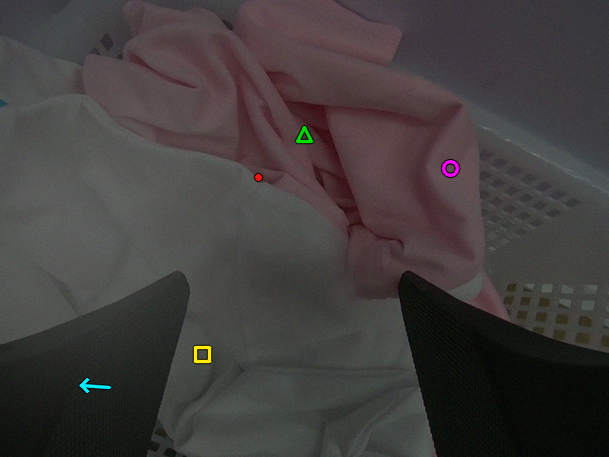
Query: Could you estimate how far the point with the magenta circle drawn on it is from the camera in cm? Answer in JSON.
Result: {"result_cm": 16.3}
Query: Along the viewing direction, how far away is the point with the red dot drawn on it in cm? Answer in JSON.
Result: {"result_cm": 17.4}
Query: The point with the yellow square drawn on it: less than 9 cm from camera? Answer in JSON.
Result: {"result": false}
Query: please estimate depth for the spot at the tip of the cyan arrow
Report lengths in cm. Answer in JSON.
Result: {"result_cm": 7.9}
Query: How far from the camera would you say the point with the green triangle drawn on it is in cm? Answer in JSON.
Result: {"result_cm": 18.7}
